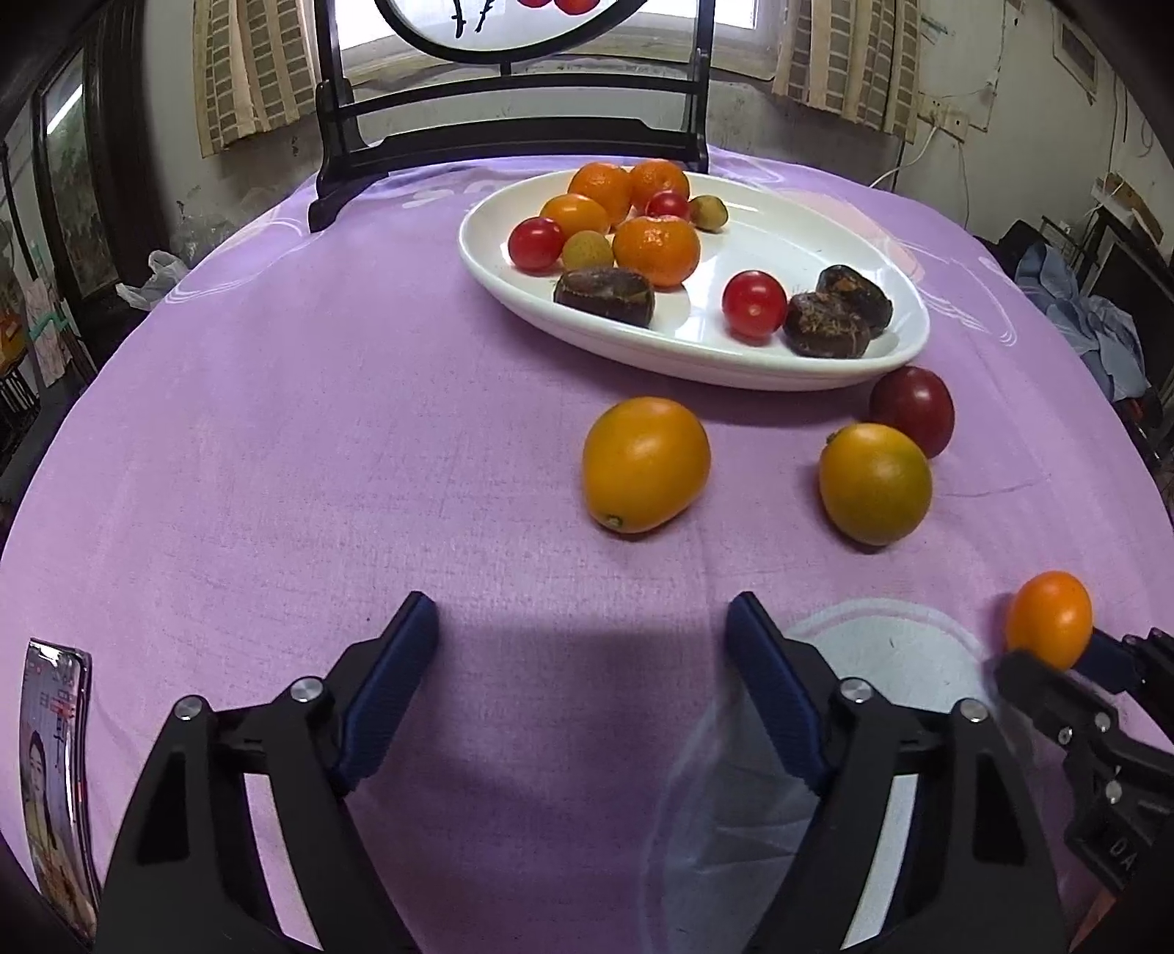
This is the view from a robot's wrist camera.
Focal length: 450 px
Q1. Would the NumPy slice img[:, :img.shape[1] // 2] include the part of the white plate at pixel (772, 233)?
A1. No.

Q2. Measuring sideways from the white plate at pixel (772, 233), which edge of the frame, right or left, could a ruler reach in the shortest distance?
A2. Right.

